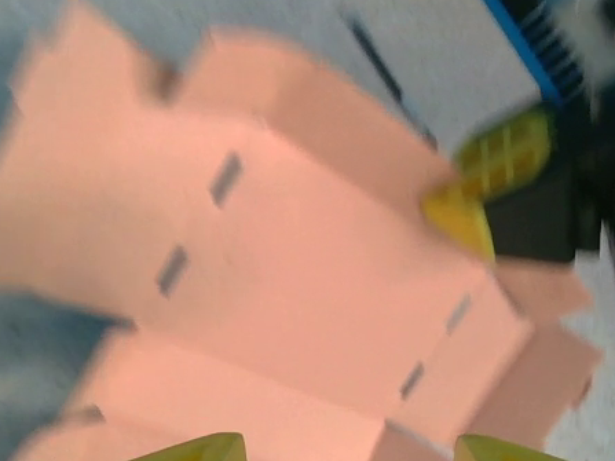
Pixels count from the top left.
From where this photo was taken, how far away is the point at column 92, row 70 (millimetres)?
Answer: ~177 millimetres
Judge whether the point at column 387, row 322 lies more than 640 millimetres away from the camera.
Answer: No
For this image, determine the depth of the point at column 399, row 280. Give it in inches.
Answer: ~10.5 inches
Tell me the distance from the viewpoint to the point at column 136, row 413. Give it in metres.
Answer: ~0.233 metres
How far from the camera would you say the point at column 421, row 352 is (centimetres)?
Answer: ~28.3 centimetres
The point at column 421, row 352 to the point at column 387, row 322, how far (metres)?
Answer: ~0.029 metres
